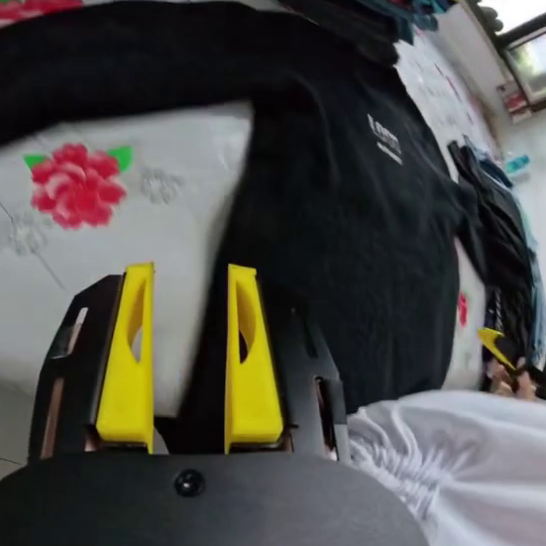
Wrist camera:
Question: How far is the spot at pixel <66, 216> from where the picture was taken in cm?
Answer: 18.6

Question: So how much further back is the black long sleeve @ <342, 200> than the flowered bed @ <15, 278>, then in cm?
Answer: 21.9

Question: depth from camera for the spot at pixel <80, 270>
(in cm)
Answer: 18.7

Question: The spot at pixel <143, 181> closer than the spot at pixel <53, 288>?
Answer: no

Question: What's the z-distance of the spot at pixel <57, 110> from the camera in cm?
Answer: 18.0

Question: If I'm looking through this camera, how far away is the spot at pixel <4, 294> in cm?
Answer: 14.6

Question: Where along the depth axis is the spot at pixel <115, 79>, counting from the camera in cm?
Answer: 20.7

